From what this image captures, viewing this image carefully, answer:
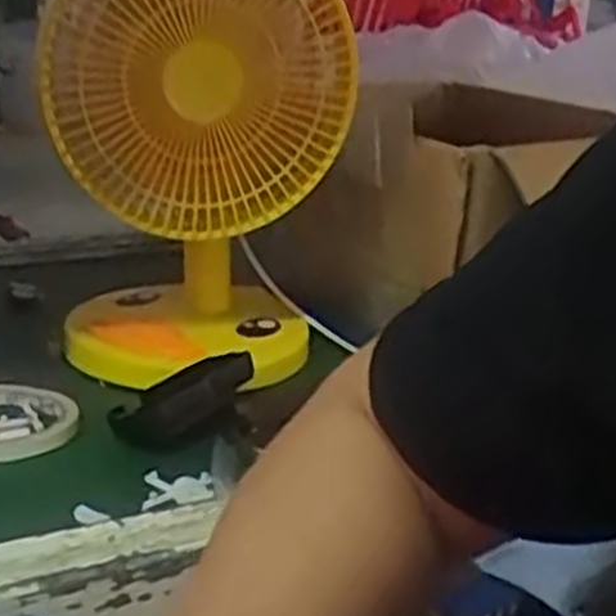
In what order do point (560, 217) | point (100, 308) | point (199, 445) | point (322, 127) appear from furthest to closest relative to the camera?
point (100, 308)
point (322, 127)
point (199, 445)
point (560, 217)

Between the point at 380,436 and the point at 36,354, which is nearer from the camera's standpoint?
the point at 380,436

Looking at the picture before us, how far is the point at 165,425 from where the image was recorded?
0.659m

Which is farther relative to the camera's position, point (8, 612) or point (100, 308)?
point (100, 308)

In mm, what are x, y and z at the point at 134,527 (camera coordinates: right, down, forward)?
(-94, 119, 549)

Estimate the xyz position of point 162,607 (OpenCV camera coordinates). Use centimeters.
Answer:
(-7.6, 15.7, 53.0)

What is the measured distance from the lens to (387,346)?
0.391 metres

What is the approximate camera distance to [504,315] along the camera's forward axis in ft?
1.227

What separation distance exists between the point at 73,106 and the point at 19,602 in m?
0.325

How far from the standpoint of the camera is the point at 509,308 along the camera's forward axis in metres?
0.374

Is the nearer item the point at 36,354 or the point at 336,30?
the point at 336,30

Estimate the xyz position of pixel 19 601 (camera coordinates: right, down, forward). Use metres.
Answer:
(-0.140, 0.143, 0.488)

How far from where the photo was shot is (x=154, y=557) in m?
0.529

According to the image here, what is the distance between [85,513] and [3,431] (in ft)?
0.407

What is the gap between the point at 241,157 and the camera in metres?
0.727

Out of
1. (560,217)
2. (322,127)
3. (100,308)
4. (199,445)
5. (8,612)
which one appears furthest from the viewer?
(100,308)

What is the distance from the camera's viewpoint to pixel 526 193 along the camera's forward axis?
771 mm

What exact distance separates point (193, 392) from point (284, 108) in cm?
21.3

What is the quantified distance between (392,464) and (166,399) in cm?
33.2

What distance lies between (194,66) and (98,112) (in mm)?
100

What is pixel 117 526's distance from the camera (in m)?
0.553

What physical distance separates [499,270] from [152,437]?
0.338 metres

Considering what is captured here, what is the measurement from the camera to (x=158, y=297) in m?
0.861
